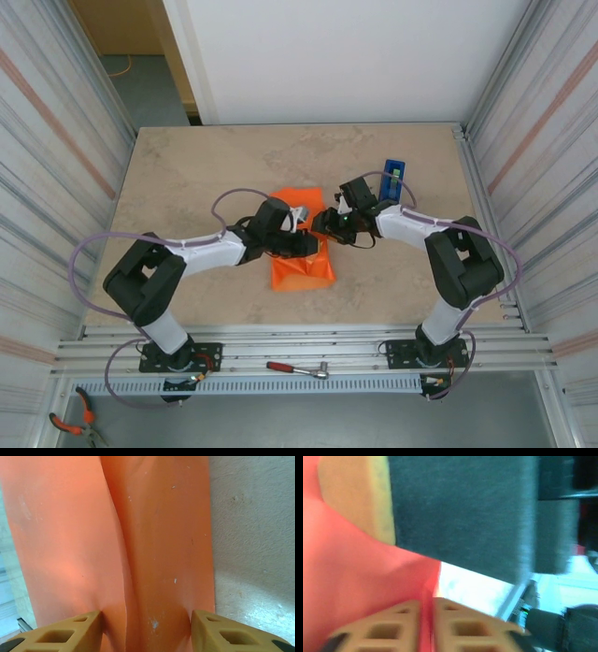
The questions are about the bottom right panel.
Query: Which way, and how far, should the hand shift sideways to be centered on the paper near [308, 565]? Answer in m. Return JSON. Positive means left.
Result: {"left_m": 0.042}
